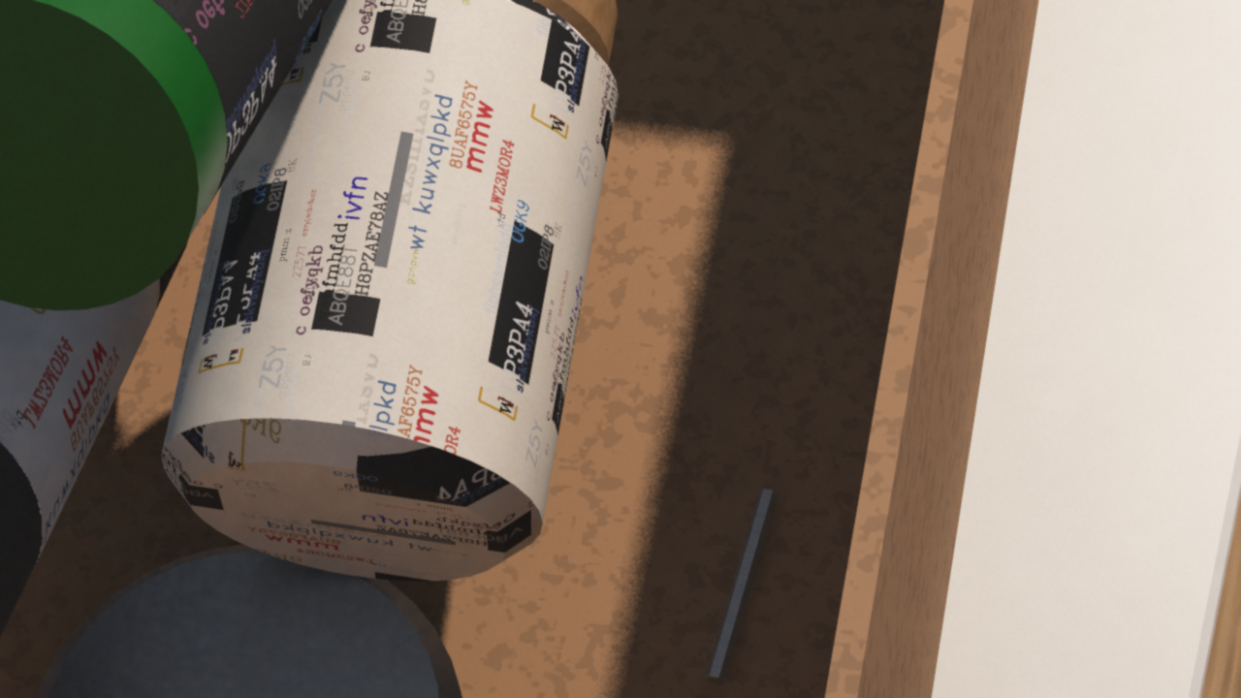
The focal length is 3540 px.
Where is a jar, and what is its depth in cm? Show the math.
Pixel: (399, 289)
Endpoints: (209, 239), (580, 305)
Span in pixels = √((580 - 209)² + (305 - 239)²) = 377 px
True span ≈ 7.1 cm
Depth = focal length × true span / span in pixels = 3540 × 7.1 / 377 = 66.7 cm
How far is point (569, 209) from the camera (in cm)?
67.2
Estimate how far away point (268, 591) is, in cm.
69.3
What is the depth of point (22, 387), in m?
0.661
